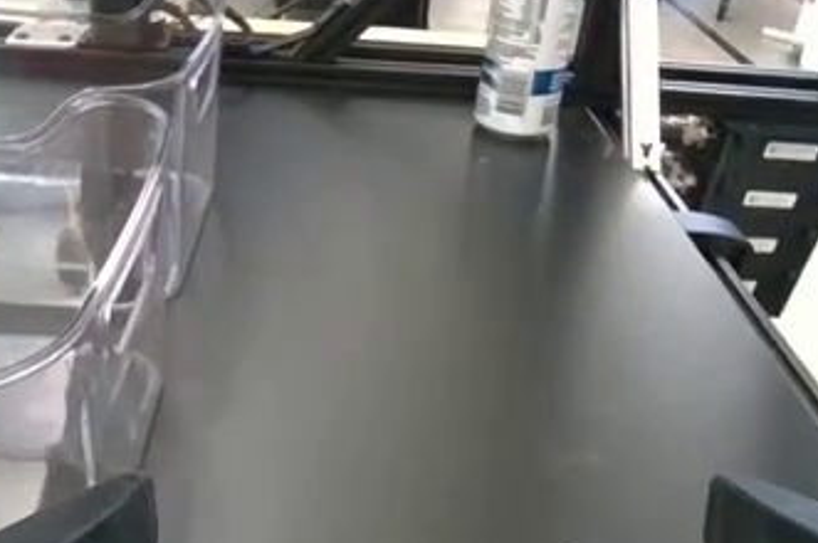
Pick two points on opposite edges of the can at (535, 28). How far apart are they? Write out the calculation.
Physical size: about 6.1 cm
Endpoints: (490, 22), (578, 35)
Size in pixels = sqrt((578 - 490)^2 + (35 - 22)^2) = 89 px
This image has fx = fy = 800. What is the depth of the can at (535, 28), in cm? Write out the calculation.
Depth = focal length * physical size / size in pixels = 800 * 6.1 / 89 = 54.8 cm
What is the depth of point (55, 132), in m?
0.299
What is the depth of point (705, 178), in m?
0.661
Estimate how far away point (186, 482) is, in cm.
29.5
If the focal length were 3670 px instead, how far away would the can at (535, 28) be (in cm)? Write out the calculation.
Depth = focal length * physical size / size in pixels = 3670 * 6.1 / 89 = 251.5 cm
